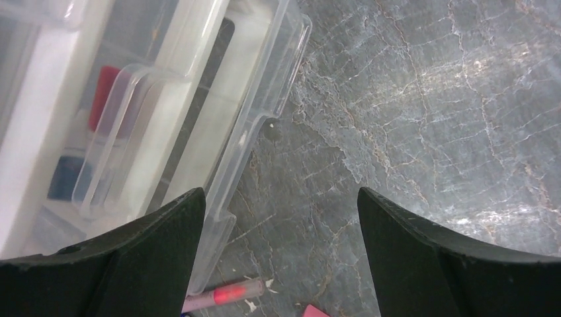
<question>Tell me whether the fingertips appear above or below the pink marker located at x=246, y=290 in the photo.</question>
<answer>Above.</answer>
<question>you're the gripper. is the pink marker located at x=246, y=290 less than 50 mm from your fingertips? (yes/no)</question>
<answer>No.</answer>
